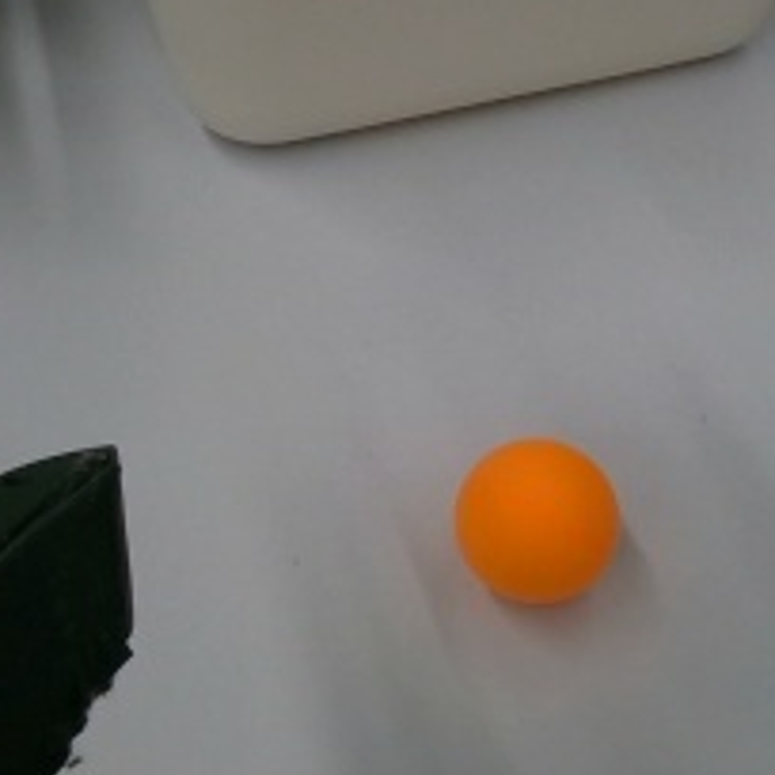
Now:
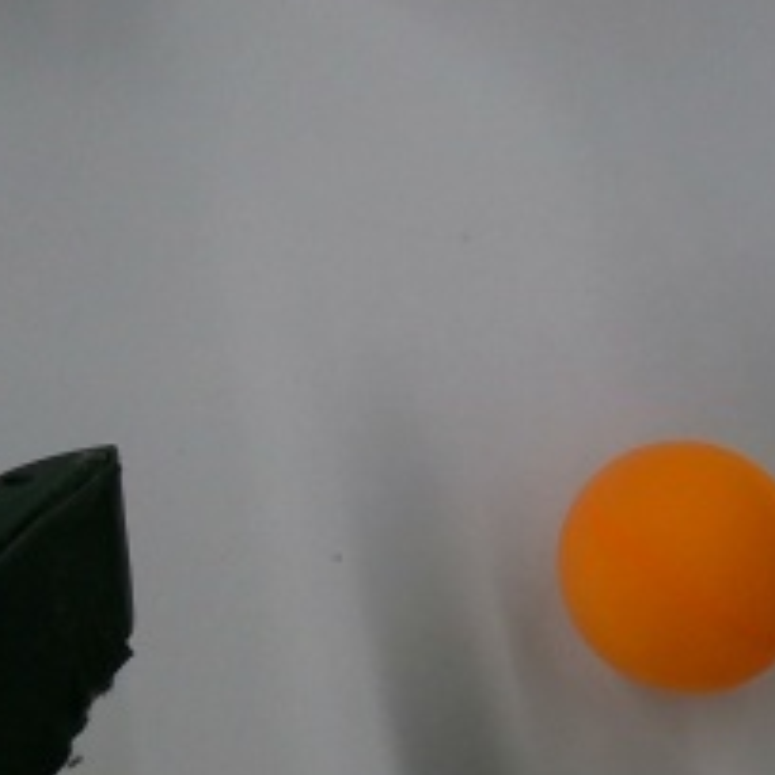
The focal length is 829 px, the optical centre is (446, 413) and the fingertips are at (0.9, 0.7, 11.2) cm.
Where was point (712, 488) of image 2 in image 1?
[554, 464]
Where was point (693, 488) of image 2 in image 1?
[542, 465]
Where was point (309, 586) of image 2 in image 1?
[274, 584]
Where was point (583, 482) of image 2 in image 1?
[465, 474]
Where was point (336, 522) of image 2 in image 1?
[289, 537]
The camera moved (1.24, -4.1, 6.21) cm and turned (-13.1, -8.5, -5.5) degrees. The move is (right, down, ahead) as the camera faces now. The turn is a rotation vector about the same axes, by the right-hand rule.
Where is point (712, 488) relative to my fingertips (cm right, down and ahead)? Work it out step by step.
Match in image 1: (554, 464)
Lens distortion: small
Without the rotation = (554, 464) rotated by (13.1, 8.5, 5.5) degrees = (688, 288)
Shift in y = 288 - 488 = -200 px
Pixels from centre = 288 - 413 = -125 px
Depth = (focal length · move down - pixels from centre · move ahead) / shift = (829 · (-4.1) - (-125) · 6.21) / (-200) = (-3398.9 - (-776.25)) / (-200) = -2622.65 / (-200) = 13.1 cm
Right of the camera = (x - centre x) · depth / focal length = (712 - 446) · 13.1 / 829 = 4.2 cm
Down from the camera = (y - centre y) · depth / focal length = (488 - 413) · 13.1 / 829 = 1.2 cm
Offset = (right, down, depth) - fingertips = (4.2, 1.2, 13.1) - (0.9, 0.7, 11.2) = (3.3, 0.5, 1.9) cm
Between the fingers? no
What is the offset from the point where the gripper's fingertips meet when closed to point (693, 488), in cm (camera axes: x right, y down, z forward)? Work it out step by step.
Match in image 1: (542, 465)
Lens distortion: small
Without the rotation = (542, 465) rotated by (13.1, 8.5, 5.5) degrees = (675, 288)
Shift in y = 288 - 488 = -200 px
Pixels from centre = 288 - 413 = -125 px
Depth = (focal length · move down - pixels from centre · move ahead) / shift = (829 · (-4.1) - (-125) · 6.21) / (-200) = (-3398.9 - (-776.25)) / (-200) = -2622.65 / (-200) = 13.1 cm
Right of the camera = (x - centre x) · depth / focal length = (693 - 446) · 13.1 / 829 = 3.9 cm
Down from the camera = (y - centre y) · depth / focal length = (488 - 413) · 13.1 / 829 = 1.2 cm
Offset = (right, down, depth) - fingertips = (3.9, 1.2, 13.1) - (0.9, 0.7, 11.2) = (3.0, 0.5, 1.9) cm
Between the fingers? no
